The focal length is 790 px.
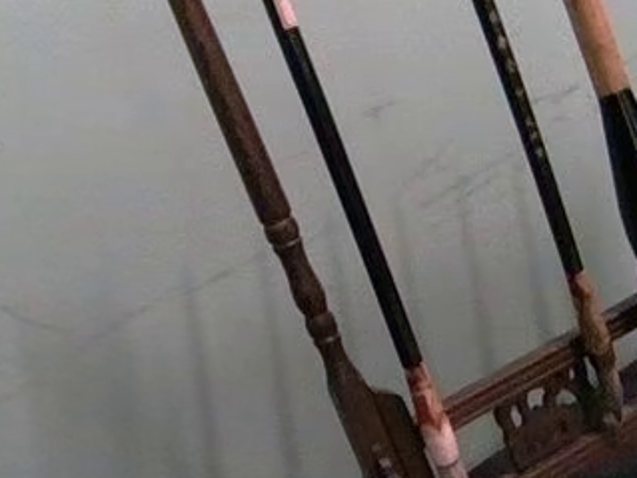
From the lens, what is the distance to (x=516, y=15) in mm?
451

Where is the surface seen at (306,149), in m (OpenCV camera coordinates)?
(-0.007, -0.046, 0.412)

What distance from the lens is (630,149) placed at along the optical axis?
302 millimetres

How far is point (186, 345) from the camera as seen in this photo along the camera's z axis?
399 mm

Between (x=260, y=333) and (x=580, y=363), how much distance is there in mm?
162

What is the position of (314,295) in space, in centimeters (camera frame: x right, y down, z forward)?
(-0.2, 2.0, 27.9)

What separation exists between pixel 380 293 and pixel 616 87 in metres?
0.116

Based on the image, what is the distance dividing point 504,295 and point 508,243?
0.099 feet

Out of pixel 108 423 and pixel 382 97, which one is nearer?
pixel 108 423

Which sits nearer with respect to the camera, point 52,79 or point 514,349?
point 52,79

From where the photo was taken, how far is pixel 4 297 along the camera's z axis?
36.4 cm

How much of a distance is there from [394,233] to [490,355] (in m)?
0.096

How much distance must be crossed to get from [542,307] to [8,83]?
12.57 inches

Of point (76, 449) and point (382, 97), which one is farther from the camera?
point (382, 97)

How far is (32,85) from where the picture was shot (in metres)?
0.360

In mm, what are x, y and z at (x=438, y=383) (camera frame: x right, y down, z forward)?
(68, 82, 451)

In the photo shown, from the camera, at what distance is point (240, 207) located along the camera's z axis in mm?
401

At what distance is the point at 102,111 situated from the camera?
37.3 centimetres

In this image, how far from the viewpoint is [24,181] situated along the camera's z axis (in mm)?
363

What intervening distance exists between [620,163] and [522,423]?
0.107 meters

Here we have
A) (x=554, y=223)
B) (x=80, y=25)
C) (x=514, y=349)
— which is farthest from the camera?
(x=514, y=349)

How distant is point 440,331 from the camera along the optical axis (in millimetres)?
448

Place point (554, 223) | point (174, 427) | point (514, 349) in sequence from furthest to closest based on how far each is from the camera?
point (514, 349) > point (174, 427) > point (554, 223)
